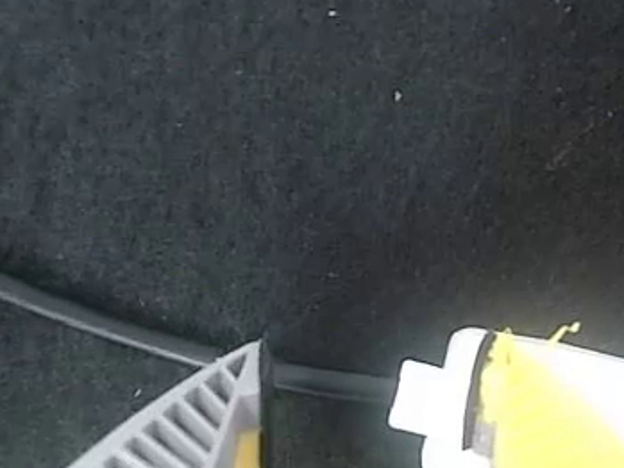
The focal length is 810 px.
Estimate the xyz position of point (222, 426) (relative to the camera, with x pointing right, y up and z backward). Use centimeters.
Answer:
(-1.2, -2.5, -10.6)

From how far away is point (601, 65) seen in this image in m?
0.139

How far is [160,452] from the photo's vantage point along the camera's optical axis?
0.100 m

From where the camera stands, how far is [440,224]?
140 mm

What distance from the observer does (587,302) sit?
0.464 ft

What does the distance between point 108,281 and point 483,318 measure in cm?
6.5

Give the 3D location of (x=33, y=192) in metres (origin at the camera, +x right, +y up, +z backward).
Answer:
(-0.047, 0.007, -0.139)

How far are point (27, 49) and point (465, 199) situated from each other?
3.05 inches

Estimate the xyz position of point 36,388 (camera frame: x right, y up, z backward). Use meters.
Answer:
(-0.047, -0.026, -0.141)

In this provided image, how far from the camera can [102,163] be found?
5.47 inches

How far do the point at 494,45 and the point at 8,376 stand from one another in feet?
0.329

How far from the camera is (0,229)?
0.139m

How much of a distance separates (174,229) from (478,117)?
56 millimetres

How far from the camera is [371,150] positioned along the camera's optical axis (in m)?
0.139

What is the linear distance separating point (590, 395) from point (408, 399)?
28 mm

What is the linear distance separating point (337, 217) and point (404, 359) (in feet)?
0.091

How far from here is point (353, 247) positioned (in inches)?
5.52

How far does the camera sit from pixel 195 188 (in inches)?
5.49
